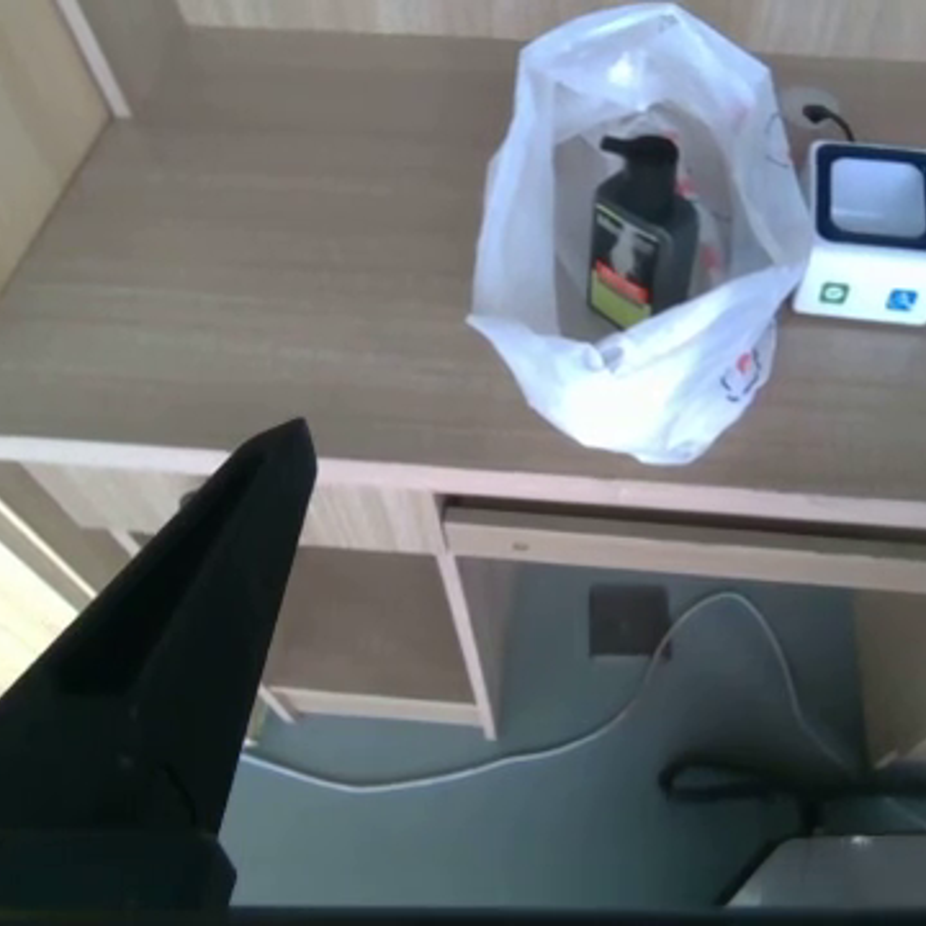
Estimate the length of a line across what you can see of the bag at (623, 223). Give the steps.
Physical span ~ 19.5 cm
Edge pixels: (487, 186), (801, 273)
Span in pixels = sqrt((801 - 487)**2 + (273 - 186)**2) = 326 px
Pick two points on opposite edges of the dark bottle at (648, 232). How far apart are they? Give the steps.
Physical span ~ 6.3 cm
Edge pixels: (591, 229), (697, 236)
Span in pixels = sqrt((697 - 591)**2 + (236 - 229)**2) = 106 px
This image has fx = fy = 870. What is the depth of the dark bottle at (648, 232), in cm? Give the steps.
Distance = focal length * physical span / span in pixels = 870 * 6.3 / 106 = 51.7 cm
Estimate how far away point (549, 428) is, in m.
0.524
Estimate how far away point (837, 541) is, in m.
0.593
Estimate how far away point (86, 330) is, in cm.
56.7
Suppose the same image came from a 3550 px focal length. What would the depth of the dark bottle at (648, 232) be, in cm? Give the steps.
Distance = focal length * physical span / span in pixels = 3550 * 6.3 / 106 = 211.0 cm
